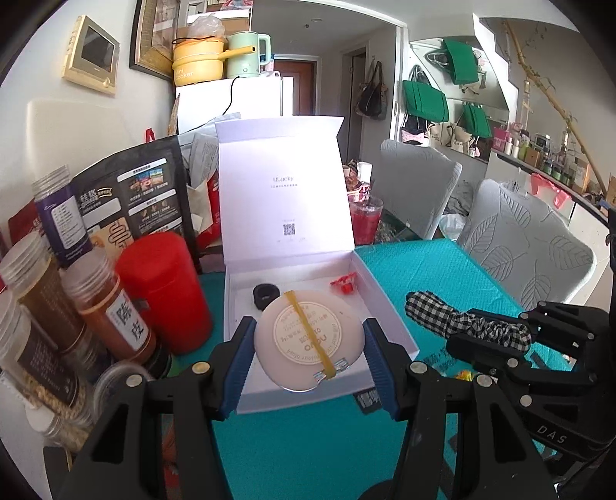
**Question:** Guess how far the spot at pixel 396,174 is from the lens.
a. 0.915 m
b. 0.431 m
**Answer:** a.

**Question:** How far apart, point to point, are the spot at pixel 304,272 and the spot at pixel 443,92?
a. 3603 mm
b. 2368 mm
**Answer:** b.

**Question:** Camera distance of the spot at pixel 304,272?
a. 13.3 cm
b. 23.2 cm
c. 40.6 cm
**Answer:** c.

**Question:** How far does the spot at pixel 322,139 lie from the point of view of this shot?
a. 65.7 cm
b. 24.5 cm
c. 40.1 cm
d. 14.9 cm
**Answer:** c.

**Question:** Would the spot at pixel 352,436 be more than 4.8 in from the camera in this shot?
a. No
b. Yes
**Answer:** b.

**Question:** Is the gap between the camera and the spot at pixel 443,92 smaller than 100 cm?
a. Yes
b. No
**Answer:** b.

